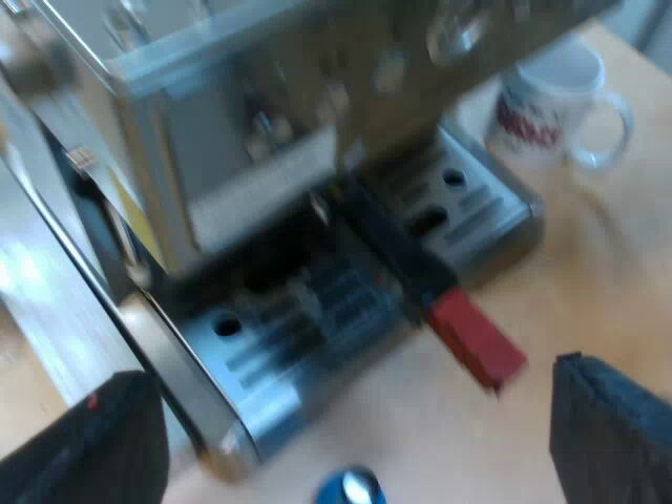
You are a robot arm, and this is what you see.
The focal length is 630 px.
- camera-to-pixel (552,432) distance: 5 in
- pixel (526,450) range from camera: 18 in
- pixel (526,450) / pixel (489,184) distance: 8 in
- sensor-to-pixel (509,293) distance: 21 in
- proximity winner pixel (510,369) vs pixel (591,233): pixel (510,369)
